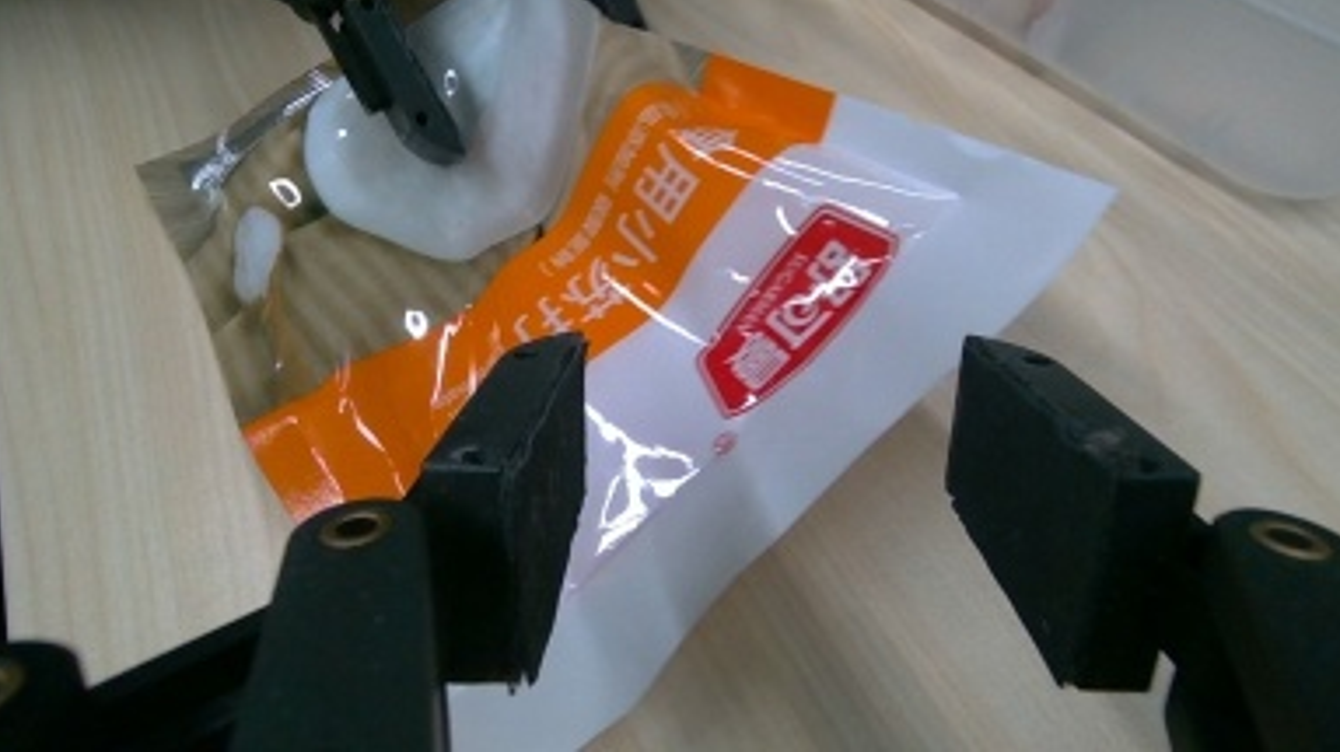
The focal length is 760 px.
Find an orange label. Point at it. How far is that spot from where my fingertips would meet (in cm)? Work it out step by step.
Where the fingertips would meet: at (756, 377), depth ≈ 11.2 cm
Orange label: at (383, 417), depth ≈ 16.3 cm
Forward = object depth − fingertip depth = 16.3 − 11.2 = 5.1 cm
Right of the fingertips ≈ -7.6 cm
Down from the fingertips ≈ 1.2 cm
Straight-line distance = √(forward² + right² + down²) = √(5.1² + (-7.6)² + 1.2²) = 9.2 cm
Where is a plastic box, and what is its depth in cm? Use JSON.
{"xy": [1240, 26], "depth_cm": 16.3}
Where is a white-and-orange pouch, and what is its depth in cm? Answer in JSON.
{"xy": [774, 239], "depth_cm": 15.6}
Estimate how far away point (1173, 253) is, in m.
0.18
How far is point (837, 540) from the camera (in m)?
0.16
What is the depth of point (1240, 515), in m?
0.07
